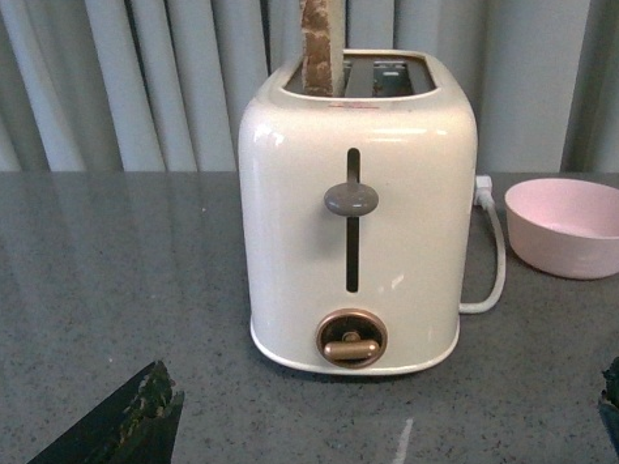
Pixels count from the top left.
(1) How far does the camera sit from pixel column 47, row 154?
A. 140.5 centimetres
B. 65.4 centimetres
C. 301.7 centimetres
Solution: B
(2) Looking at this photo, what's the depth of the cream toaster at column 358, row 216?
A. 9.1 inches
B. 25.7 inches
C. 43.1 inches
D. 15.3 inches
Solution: A
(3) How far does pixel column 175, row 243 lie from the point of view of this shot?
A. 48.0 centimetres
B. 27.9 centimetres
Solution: A
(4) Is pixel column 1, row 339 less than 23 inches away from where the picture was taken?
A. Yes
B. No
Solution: A
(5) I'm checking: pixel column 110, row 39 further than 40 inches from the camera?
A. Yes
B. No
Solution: B
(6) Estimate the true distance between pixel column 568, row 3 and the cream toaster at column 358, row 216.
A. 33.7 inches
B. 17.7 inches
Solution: B
